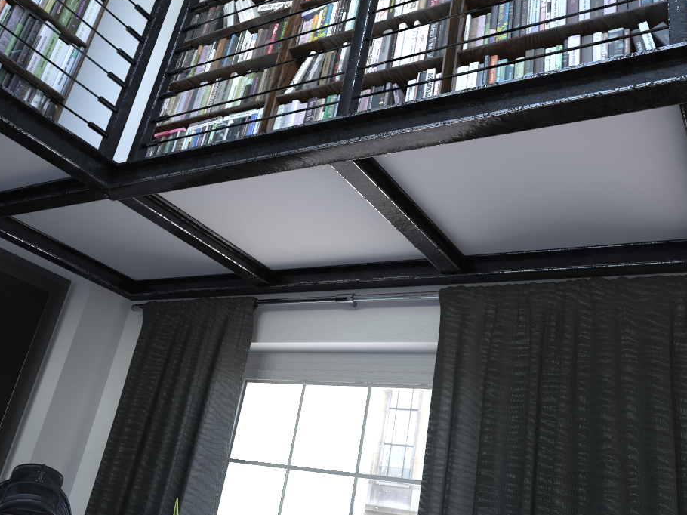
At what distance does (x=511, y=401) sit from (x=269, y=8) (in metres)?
2.37

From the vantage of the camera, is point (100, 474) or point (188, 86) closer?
point (100, 474)

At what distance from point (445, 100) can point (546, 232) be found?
736 mm

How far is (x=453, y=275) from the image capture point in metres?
2.41

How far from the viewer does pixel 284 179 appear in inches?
83.5

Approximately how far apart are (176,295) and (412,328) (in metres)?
1.28

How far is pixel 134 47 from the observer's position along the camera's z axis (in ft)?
11.6

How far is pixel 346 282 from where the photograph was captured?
8.75ft

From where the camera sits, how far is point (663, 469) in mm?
1768

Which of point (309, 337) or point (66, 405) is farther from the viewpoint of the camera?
point (66, 405)

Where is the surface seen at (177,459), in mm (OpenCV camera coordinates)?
(-648, 786, 2657)

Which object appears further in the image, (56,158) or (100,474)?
(100,474)

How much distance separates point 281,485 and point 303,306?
0.71 m

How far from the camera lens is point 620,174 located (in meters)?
1.77

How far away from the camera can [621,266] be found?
2108mm

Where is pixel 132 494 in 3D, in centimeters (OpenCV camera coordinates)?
(-84, 94, 271)

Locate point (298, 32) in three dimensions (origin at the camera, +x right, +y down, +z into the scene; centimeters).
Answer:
(-22, -110, 322)

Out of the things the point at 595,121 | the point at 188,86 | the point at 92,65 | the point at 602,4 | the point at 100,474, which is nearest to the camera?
the point at 595,121

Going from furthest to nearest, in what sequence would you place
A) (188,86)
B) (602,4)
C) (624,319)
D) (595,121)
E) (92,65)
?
(188,86) → (92,65) → (602,4) → (624,319) → (595,121)

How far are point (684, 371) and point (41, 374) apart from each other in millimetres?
2685

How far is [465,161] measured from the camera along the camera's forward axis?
6.05 feet

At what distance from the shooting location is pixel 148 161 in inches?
85.7

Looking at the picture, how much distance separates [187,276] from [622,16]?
7.00 feet
